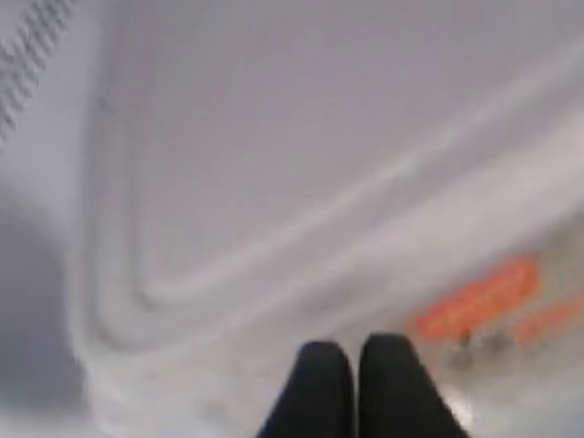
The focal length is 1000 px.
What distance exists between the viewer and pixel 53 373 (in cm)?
21.1

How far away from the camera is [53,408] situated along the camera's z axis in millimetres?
209

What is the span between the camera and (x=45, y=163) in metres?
0.245

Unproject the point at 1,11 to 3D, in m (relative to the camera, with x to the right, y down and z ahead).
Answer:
(-0.072, -0.051, 0.250)

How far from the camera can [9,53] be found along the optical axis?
24.9 centimetres

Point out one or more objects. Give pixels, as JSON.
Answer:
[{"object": "red label", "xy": [487, 300]}]

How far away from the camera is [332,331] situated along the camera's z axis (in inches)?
5.82

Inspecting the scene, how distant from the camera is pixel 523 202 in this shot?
5.03 inches

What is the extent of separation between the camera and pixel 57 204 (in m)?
0.240

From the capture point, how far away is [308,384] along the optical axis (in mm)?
104
